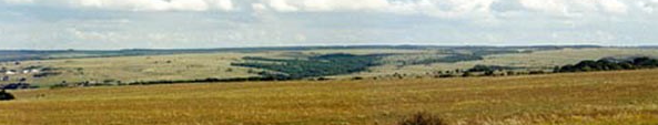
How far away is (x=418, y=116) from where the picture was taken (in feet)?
112

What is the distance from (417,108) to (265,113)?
10343mm

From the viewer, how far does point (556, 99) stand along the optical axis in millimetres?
75347

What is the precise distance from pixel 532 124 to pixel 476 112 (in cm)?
1476

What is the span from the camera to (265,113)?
2666 inches

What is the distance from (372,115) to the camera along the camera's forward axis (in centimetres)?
6103

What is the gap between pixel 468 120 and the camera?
5298 cm

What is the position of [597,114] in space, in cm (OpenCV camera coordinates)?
(1411, 274, 5231)

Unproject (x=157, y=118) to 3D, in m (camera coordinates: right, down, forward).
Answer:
(-11.21, 3.68, 64.61)

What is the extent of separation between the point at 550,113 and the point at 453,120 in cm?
609

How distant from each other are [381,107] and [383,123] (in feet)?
72.3

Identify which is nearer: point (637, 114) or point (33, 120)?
point (637, 114)

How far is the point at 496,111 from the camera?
6147cm

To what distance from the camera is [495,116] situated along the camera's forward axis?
55.3 metres

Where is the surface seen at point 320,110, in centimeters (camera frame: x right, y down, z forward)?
(-62, 331, 6901)

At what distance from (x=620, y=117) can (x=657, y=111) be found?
236 inches

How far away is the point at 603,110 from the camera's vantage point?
5626cm

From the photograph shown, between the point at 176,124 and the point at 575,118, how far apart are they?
22366mm

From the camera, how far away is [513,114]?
56.7m
